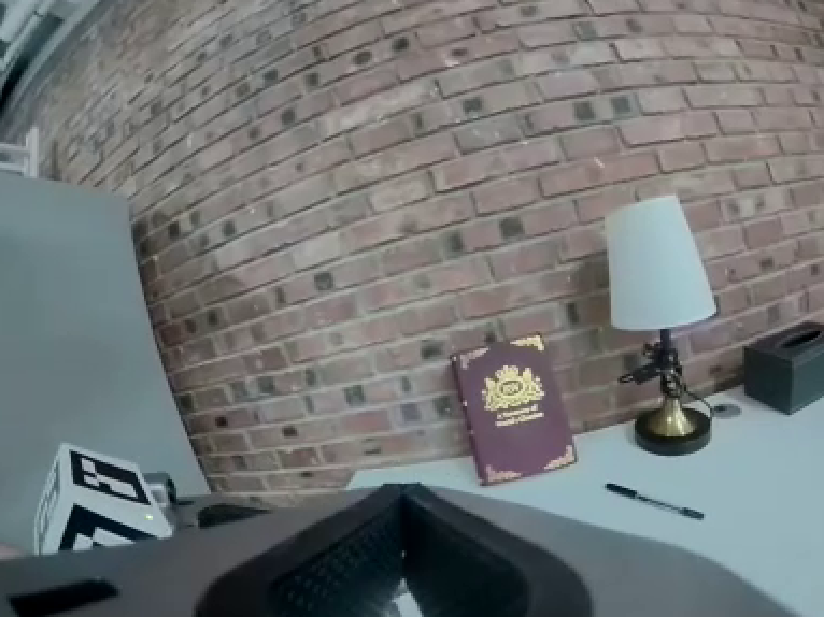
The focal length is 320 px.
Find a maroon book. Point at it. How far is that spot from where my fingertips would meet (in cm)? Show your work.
Where the fingertips would meet: pixel (380, 475), depth: about 10.7 cm
Maroon book: pixel (515, 413), depth: about 48.9 cm
Ahead = object depth - fingertip depth = 48.9 - 10.7 = 38.2 cm
Right of the fingertips: about 19.0 cm
Down from the fingertips: about 9.1 cm
Straight-line distance = sqrt(ahead^2 + right^2 + down^2) = sqrt(38.2^2 + 19.0^2 + 9.1^2) = 43.6 cm
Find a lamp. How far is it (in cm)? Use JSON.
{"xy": [659, 284], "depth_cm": 36.5}
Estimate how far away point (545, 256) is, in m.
0.54
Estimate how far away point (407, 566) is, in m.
0.10
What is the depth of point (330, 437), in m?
0.66
